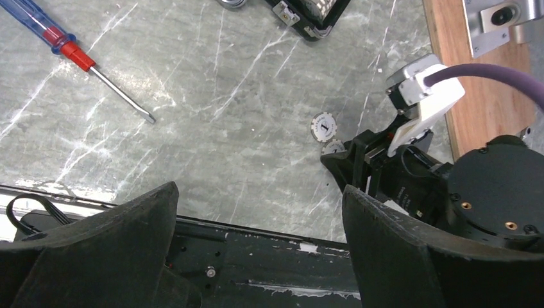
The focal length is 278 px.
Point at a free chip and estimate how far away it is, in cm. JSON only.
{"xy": [324, 126], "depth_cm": 36.8}
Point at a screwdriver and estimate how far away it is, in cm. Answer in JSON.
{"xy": [70, 53], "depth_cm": 24.3}
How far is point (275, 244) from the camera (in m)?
0.363
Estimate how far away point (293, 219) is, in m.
0.370
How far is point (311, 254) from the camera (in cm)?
38.6
